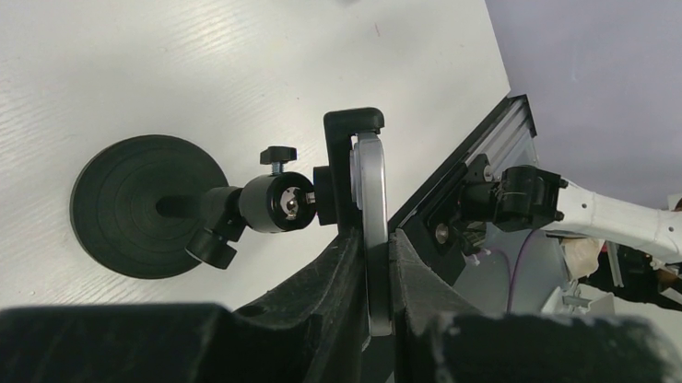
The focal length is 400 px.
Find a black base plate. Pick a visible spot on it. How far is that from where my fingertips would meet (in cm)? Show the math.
Where the fingertips would meet: at (377, 234), depth ≈ 14.9 cm
Black base plate: at (149, 168), depth ≈ 30.8 cm
Ahead = object depth − fingertip depth = 30.8 − 14.9 = 15.9 cm
Right of the fingertips ≈ -18.2 cm
Down from the fingertips ≈ -3.4 cm
Straight-line distance = √(ahead² + right² + down²) = √(15.9² + (-18.2)² + (-3.4)²) = 24.4 cm
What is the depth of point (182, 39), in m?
0.334
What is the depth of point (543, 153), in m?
0.858
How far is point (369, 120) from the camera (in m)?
0.176
